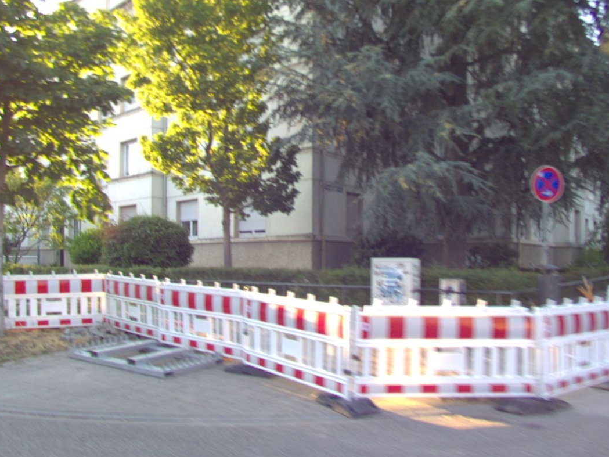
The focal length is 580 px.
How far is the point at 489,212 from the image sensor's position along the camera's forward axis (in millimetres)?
15005

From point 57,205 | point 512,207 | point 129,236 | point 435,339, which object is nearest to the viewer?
point 435,339

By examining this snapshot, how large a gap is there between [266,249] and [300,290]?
9.46 m

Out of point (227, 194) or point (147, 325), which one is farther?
point (227, 194)

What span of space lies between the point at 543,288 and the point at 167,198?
1877cm

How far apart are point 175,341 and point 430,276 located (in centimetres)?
446

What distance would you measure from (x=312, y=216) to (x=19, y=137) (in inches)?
495

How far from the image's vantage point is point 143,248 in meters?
17.7

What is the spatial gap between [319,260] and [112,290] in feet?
34.9

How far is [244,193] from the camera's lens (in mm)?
17153

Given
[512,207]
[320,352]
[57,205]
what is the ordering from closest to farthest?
[320,352] < [512,207] < [57,205]

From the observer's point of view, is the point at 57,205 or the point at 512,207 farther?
the point at 57,205

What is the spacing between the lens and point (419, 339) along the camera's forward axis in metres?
6.36

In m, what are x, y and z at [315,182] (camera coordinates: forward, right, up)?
(20.34, 0.36, 1.54)

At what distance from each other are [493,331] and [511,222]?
457 inches

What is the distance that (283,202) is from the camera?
55.0 ft

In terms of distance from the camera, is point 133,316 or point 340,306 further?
point 340,306

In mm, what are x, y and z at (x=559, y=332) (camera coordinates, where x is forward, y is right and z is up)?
(6655, 2841, -1138)

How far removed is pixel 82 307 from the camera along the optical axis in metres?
11.3

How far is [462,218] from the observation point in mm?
15036

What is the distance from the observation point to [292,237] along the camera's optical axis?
20.6 meters

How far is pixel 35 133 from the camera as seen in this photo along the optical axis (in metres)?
8.81

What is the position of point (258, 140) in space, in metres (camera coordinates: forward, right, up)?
(15.22, -1.22, 2.23)
